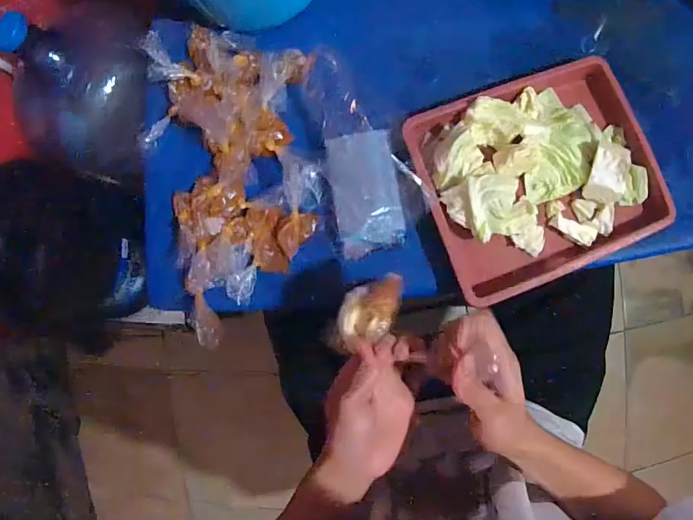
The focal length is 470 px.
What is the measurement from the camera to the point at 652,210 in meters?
0.432

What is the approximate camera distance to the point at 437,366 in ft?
1.155

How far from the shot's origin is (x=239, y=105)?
49.1cm

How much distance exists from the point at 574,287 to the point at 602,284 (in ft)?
0.144

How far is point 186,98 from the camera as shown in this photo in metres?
0.508

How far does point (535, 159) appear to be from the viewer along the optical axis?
44.0cm

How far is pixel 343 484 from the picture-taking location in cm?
36.4

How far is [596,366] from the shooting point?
1.911 feet

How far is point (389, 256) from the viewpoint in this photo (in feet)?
1.586

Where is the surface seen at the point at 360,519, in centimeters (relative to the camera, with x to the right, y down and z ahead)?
(1.0, 22.5, 36.1)

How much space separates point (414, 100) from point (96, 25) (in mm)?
562

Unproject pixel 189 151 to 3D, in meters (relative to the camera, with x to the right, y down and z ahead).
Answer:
(-0.184, -0.123, 0.519)

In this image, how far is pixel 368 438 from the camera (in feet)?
1.162

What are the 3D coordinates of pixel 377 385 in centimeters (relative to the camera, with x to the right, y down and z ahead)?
(2.4, 10.3, 37.4)
